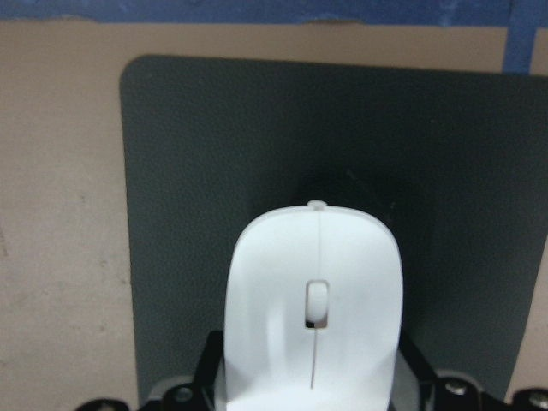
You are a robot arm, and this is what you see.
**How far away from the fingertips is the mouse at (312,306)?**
About 3.8 cm from the mouse at (312,306).

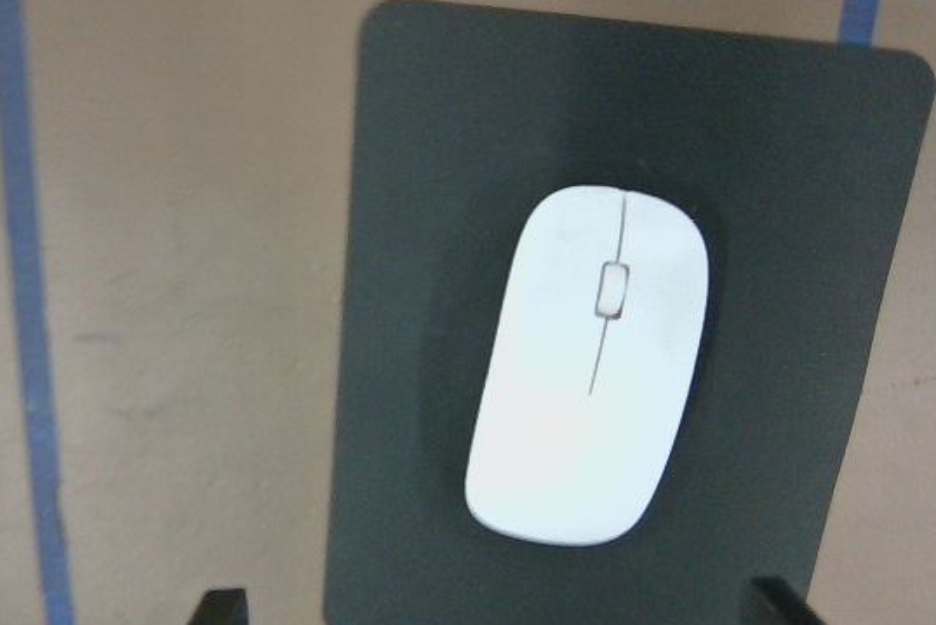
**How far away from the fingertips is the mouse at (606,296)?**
About 10.8 cm from the mouse at (606,296).

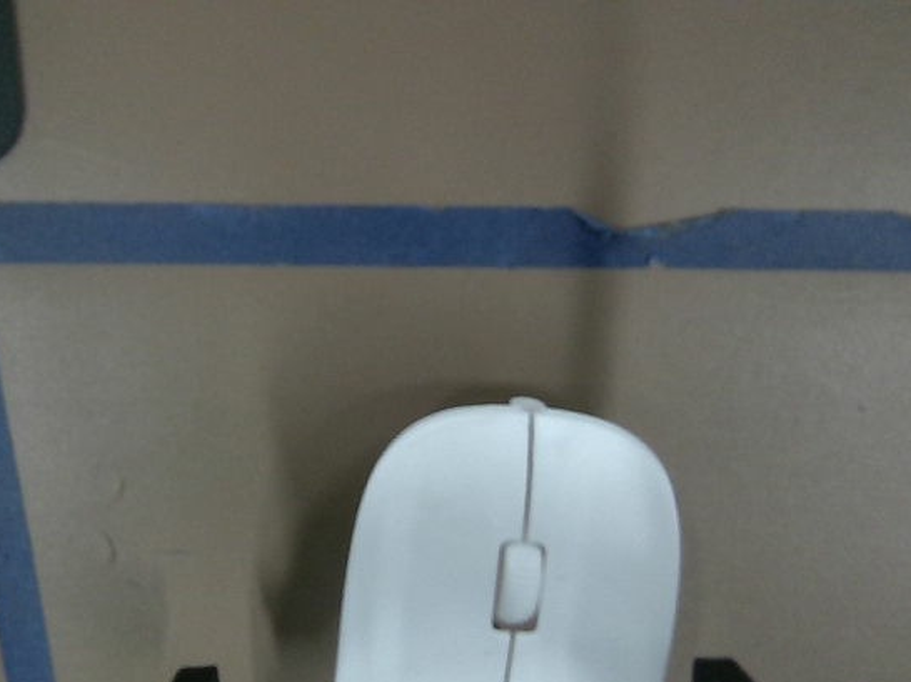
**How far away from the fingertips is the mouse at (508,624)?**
About 3.6 cm from the mouse at (508,624).

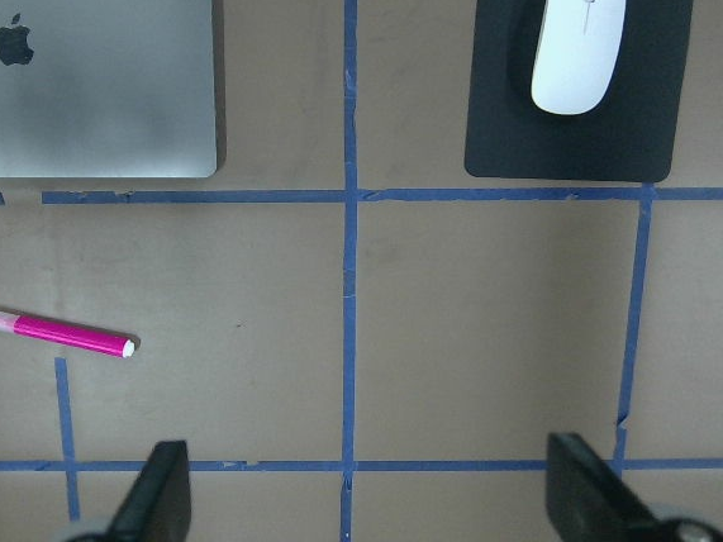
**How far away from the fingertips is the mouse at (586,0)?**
About 39.1 cm from the mouse at (586,0).

